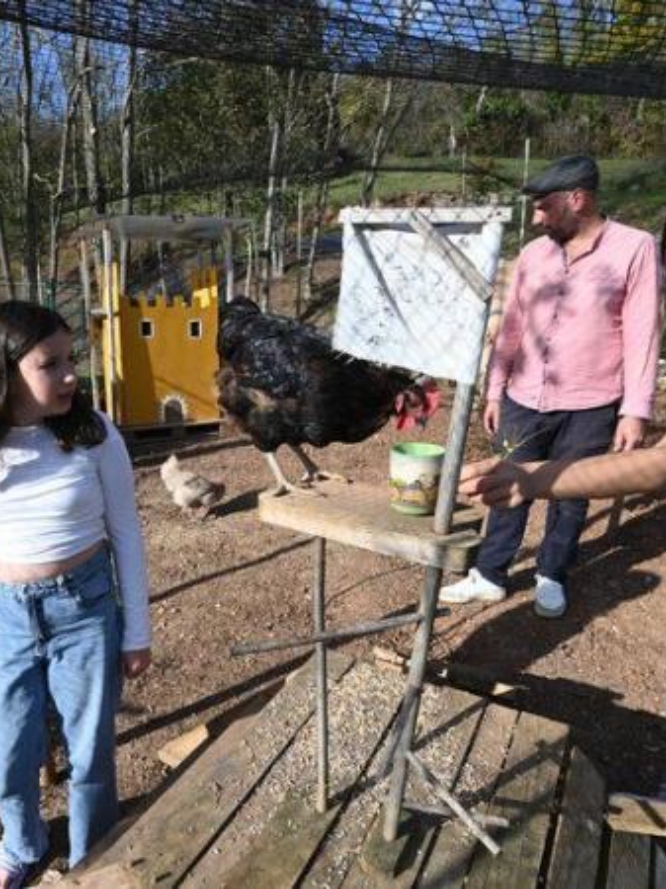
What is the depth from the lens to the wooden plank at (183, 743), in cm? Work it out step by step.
Edges: (162, 764), (207, 724)
Physical size parallel to the image plane ≈ 25.3 cm
Apparent size = √((207 − 162)² + (764 − 724)²) = 60 px
Focal length ≈ 680 px
Depth = focal length × physical size / apparent size = 680 × 25.3 / 60 = 286.7 cm
